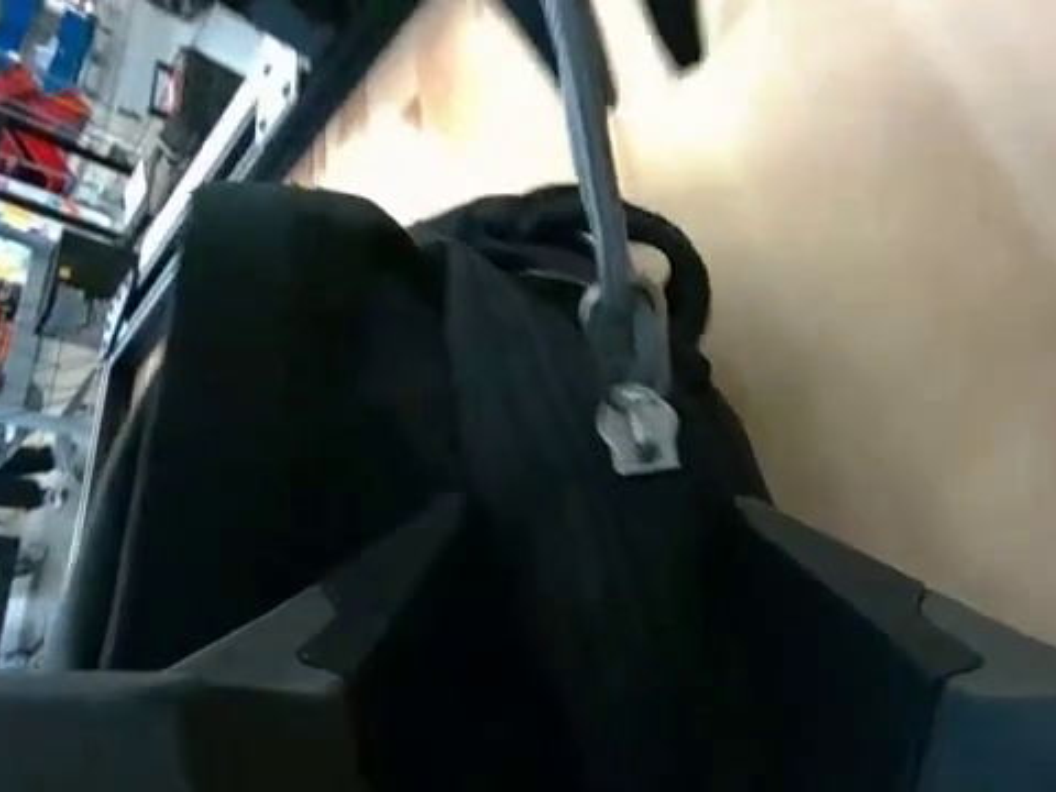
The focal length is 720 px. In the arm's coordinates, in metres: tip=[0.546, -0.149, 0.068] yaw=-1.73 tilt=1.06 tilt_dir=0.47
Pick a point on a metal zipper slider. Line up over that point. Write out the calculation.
Metal zipper slider: at (636, 423)
Where the gripper would land: (607, 525)
Error right in the image ≈ 0.016 m
Error up in the image ≈ 0.009 m
Image right, in the arm's axes = (cos(yaw), sin(yaw)) = (cos(-1.73), sin(-1.73)) = (-0.159, -0.987)
Image up, in the arm's axes = (-sin(yaw), cos(yaw)) = (0.987, -0.159)
Move = error right × image right + error up × image up = 0.016 × (-0.159, -0.987) + 0.009 × (0.987, -0.159) = (0.006, -0.017) m
Target = tip + move = (0.546, -0.149) + (0.006, -0.017) = (0.552, -0.166) m
Distance to move = √(0.006² + (-0.017)²) = 0.018 m
Lined up already (within 0.02 m)? 0.018 < 0.02, so yes
